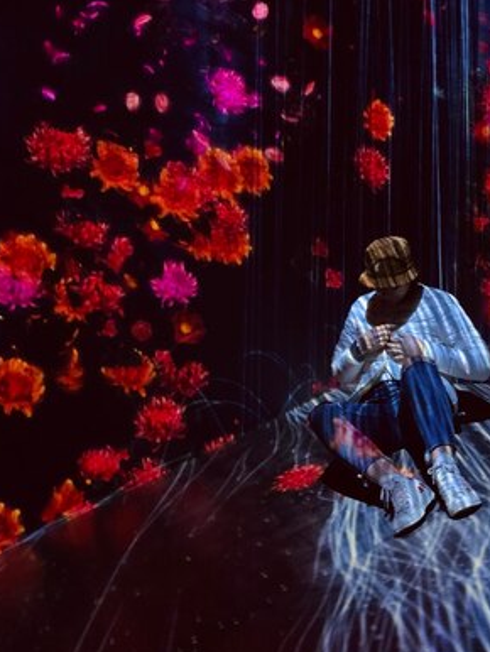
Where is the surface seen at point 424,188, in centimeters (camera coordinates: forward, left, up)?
(403, -91, 70)

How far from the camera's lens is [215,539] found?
2224mm

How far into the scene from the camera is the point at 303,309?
3.56 meters

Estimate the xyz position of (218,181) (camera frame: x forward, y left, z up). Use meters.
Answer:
(3.37, 0.11, 0.60)

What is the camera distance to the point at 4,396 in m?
2.88

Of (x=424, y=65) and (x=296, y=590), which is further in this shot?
(x=424, y=65)

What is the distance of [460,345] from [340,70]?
2.00m

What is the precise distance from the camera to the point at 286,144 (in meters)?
3.58

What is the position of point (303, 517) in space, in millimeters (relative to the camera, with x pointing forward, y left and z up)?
(2225, -162, -531)

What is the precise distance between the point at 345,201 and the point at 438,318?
5.06 ft

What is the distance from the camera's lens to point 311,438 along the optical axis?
9.13 feet

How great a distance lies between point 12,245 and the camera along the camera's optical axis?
2936 millimetres

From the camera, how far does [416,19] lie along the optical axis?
4107 millimetres

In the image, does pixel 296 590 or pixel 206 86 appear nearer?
pixel 296 590

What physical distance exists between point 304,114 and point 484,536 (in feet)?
7.58

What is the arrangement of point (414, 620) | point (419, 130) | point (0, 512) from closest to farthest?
point (414, 620) < point (0, 512) < point (419, 130)

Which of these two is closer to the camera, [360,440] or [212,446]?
[360,440]

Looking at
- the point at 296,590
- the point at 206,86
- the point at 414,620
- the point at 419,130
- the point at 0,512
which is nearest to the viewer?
the point at 414,620

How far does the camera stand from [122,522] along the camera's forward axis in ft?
8.51

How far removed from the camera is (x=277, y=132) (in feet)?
11.7

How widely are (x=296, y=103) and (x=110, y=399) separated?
157 cm

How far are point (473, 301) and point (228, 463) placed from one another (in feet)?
6.45

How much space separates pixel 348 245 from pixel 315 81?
2.50ft
